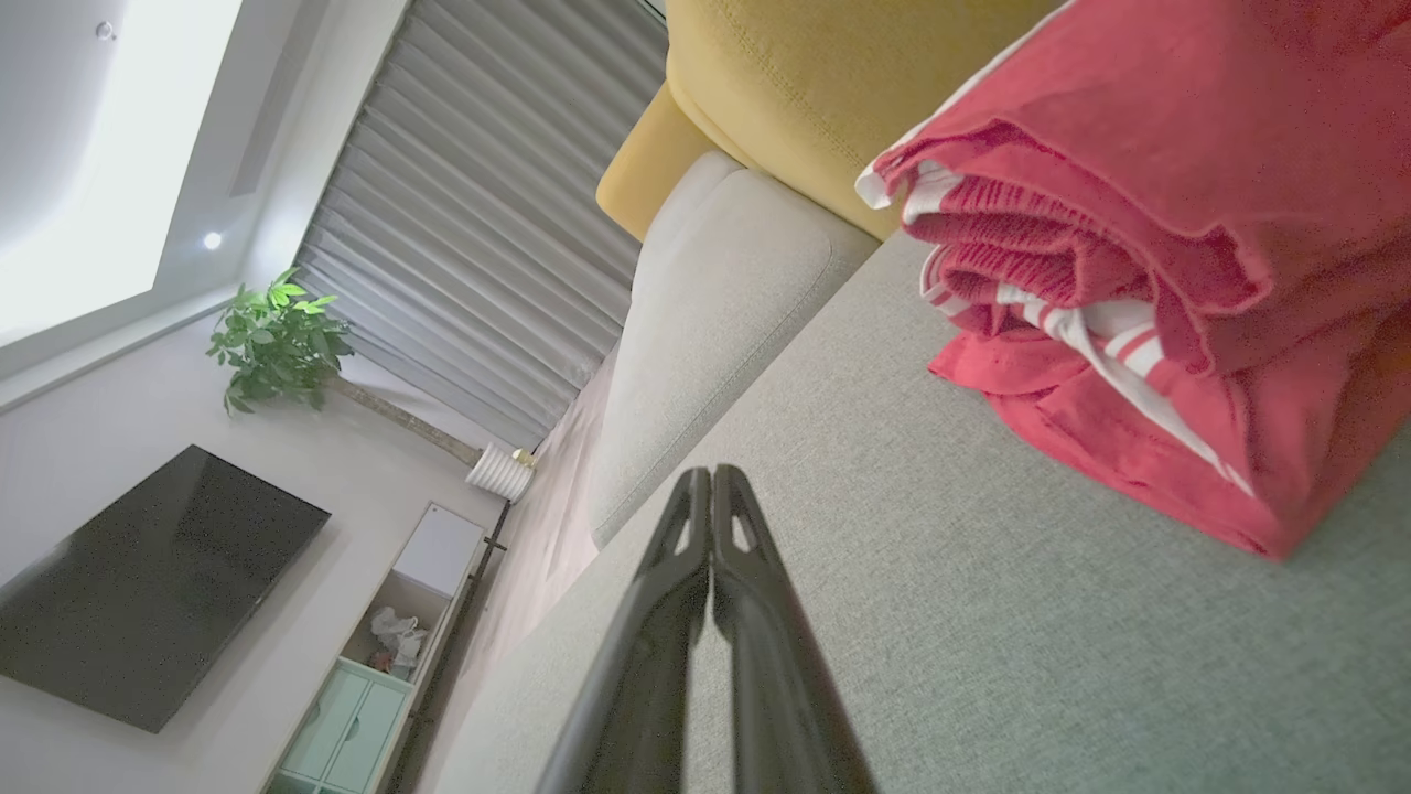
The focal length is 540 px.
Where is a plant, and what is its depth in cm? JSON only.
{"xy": [277, 342], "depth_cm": 305.2}
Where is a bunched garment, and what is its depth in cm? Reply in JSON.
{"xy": [1170, 277], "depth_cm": 11.7}
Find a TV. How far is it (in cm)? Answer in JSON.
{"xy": [143, 585], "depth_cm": 210.3}
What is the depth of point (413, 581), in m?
2.585
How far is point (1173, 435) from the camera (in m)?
0.155
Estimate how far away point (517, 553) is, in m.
2.818
